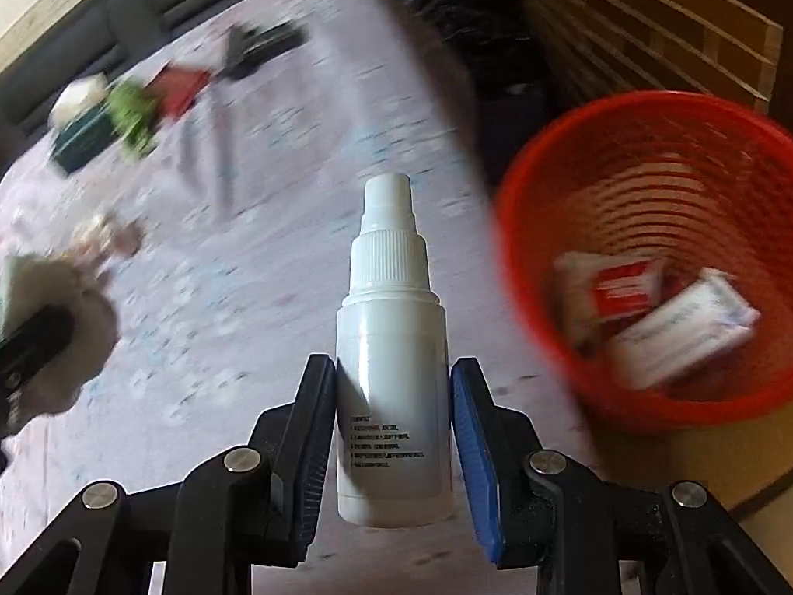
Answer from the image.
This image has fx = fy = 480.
[request] Laying a cloth over one half of the frame, left or right, which half leaves the red basket at (606, 183) covered?
[reply] right
[request] In normalised coordinates running from -1 at the left edge to +1 at the right edge, is the red basket at (606, 183)'s horizontal coordinate negative or positive?
[reply] positive
